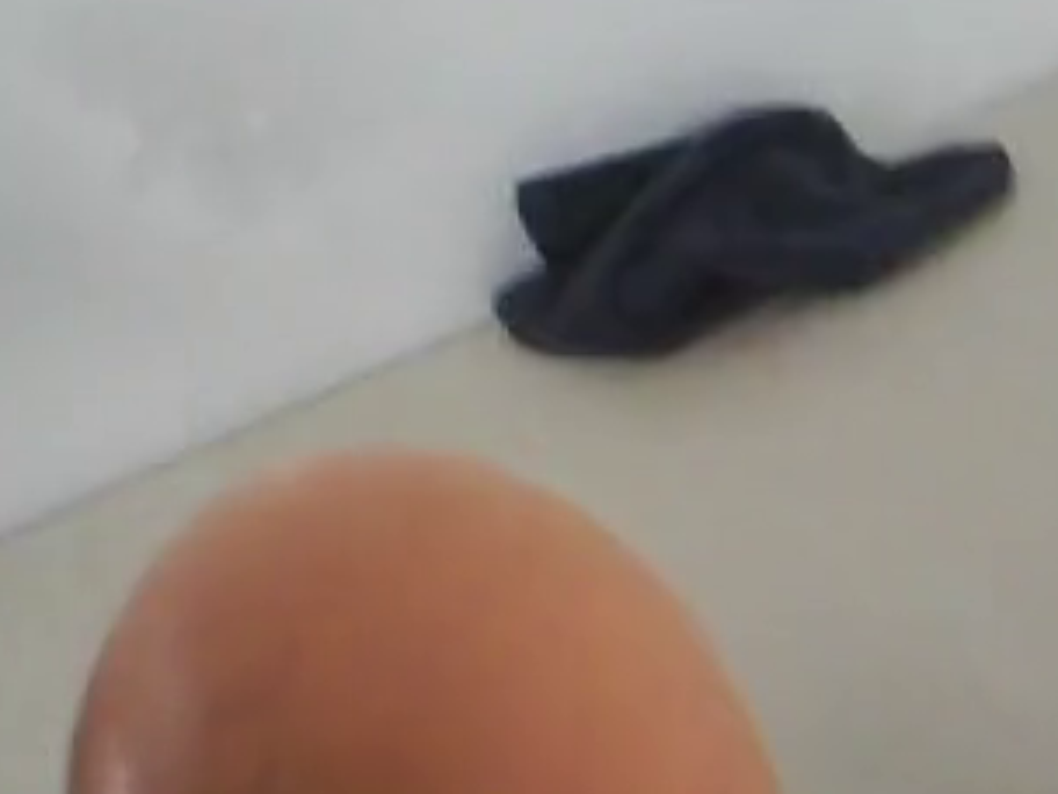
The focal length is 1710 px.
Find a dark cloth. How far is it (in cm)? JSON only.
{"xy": [743, 214], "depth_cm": 67.9}
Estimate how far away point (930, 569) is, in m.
0.51
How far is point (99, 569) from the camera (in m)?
0.71
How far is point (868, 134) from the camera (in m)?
0.77
